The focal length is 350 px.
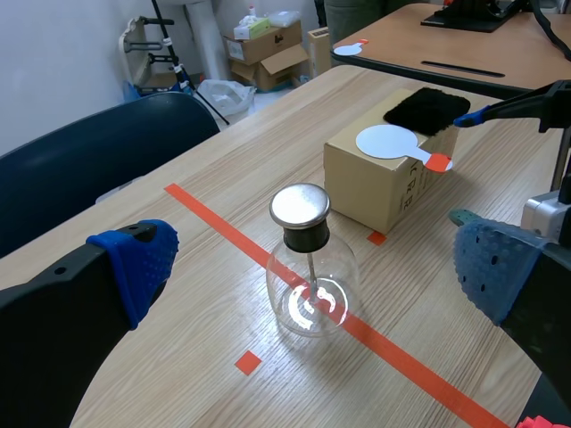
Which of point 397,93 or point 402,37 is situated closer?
point 397,93

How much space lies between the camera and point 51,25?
4.614 ft

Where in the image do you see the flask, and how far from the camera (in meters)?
(308, 285), 0.311 meters

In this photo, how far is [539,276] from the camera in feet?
0.245

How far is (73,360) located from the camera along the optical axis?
0.074 meters

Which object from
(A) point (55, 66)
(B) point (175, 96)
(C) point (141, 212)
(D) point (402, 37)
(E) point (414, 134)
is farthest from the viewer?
(A) point (55, 66)

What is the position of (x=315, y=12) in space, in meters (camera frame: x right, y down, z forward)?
(0.189, -1.426, 2.377)

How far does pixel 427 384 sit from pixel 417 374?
1.2 centimetres

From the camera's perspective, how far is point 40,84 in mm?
1267

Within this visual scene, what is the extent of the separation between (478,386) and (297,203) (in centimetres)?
23.1

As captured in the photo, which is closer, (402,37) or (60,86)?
(402,37)

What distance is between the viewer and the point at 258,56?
2146 mm

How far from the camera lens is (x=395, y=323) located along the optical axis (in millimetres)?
358

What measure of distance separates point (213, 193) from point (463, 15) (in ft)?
2.719

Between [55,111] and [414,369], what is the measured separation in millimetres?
1515

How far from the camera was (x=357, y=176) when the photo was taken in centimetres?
41.7

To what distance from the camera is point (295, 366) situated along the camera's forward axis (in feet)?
1.116

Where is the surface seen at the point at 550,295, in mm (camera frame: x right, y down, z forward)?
(56, 16, 73)
